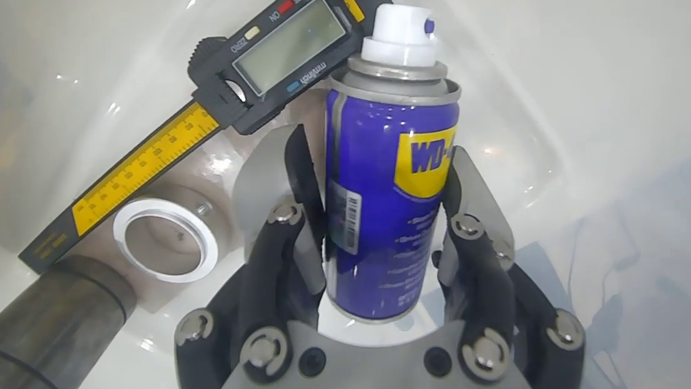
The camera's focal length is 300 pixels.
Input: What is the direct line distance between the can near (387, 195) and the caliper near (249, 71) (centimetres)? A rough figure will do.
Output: I'd say 7 centimetres.
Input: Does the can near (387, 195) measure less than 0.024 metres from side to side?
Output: No.
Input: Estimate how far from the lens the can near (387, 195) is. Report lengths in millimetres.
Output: 99 millimetres or so.
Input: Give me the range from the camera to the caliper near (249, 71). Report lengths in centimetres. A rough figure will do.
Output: The caliper near (249, 71) sits about 11 centimetres away.
